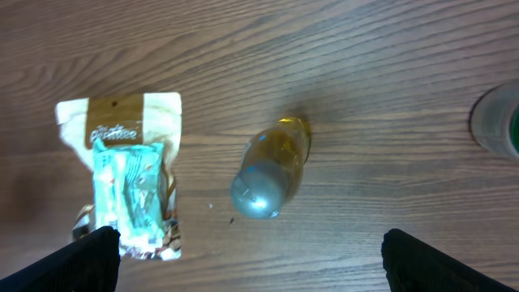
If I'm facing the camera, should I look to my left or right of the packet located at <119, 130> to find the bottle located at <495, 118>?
Left.

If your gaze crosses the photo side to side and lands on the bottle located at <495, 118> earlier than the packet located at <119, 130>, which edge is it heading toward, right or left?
Left.

